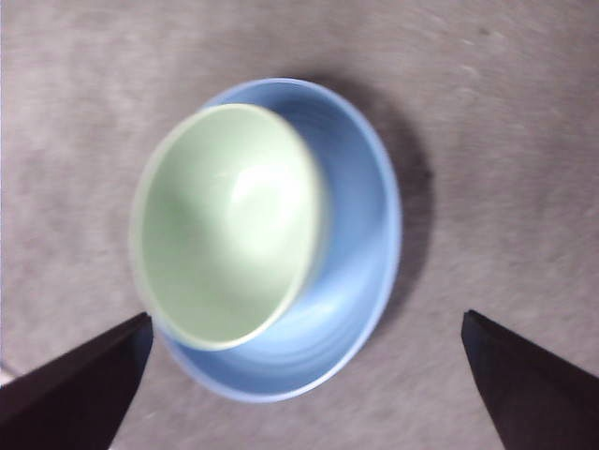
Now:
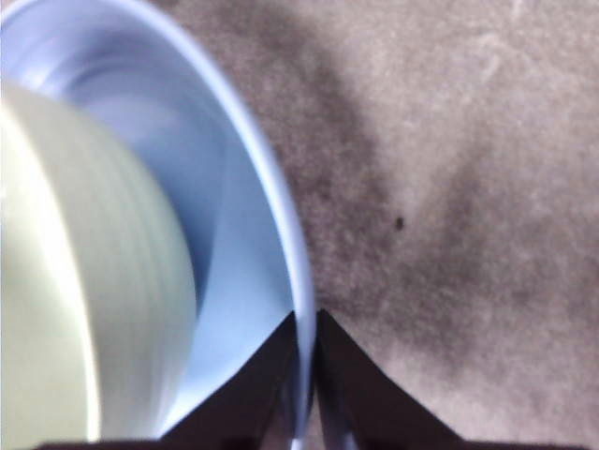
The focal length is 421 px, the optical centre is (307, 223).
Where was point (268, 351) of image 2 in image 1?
on the gripper
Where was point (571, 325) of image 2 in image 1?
[514, 202]
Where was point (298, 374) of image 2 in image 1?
on the gripper
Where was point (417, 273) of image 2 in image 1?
[440, 195]
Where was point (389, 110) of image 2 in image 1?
[419, 122]
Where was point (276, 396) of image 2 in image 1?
on the gripper
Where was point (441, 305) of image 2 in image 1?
[453, 208]
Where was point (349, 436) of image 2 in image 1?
on the gripper
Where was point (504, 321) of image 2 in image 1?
[483, 208]
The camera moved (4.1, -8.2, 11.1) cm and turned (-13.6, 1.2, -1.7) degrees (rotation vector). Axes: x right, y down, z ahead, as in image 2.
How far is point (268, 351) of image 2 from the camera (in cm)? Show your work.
In image 1: it moves with the camera, so can't triangulate
Depth ≈ 9.6 cm
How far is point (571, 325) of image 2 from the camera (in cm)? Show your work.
In image 1: (514, 202)
Lens distortion: small
Corrected for the turn = (514, 202) rotated by (13.6, -1.2, 1.7) degrees = (513, 106)
Disparity in y = 106 − 325 = -219 px
Pixels from centre = 106 − 223 = -117 px
Depth = (focal length × move down − pixels from centre × move ahead) ÷ disparity = (421 × (-8.2) − (-117) × 11.1) ÷ (-219) = (-3452.2 − (-1298.7)) ÷ (-219) = -2153.5 ÷ (-219) = 9.8 cm
